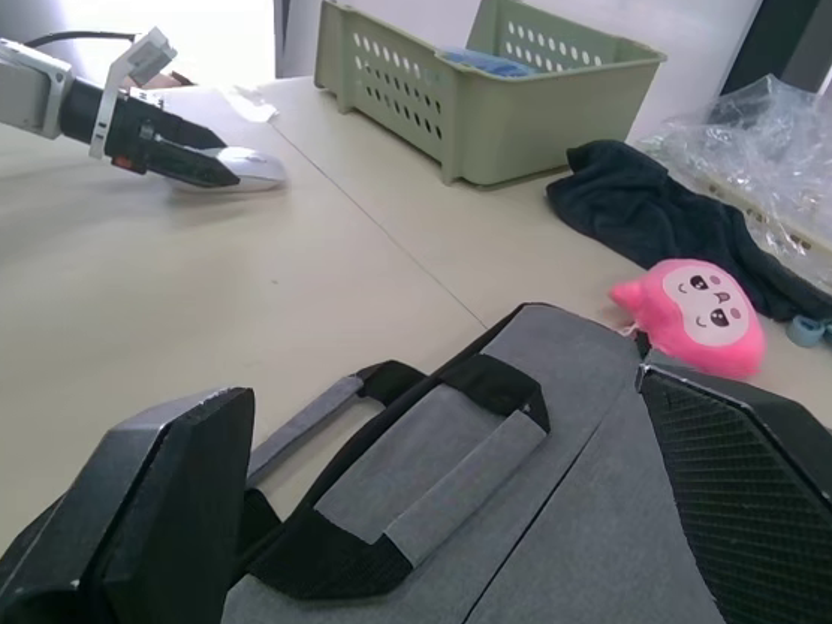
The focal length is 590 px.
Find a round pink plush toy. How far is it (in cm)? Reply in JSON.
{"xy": [695, 314], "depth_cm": 39.7}
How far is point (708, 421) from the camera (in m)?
0.08
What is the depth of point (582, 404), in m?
0.31
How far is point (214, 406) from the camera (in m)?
0.09
